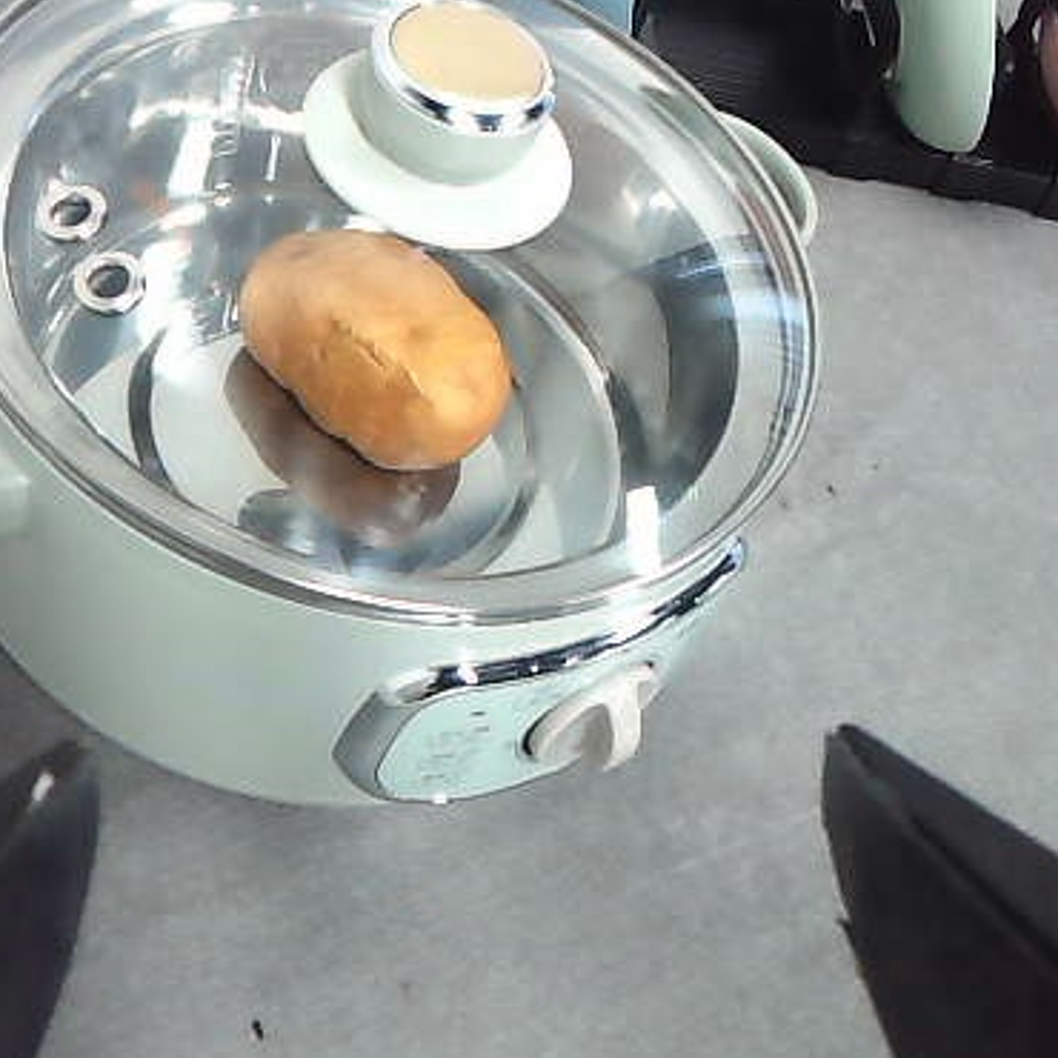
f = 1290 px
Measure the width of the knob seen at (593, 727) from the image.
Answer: approx. 34 mm
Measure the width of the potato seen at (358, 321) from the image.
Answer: approx. 61 mm
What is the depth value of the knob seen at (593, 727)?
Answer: approx. 338 mm
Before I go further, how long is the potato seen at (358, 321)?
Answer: approx. 89 mm
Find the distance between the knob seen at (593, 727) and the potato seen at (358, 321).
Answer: approx. 136 mm
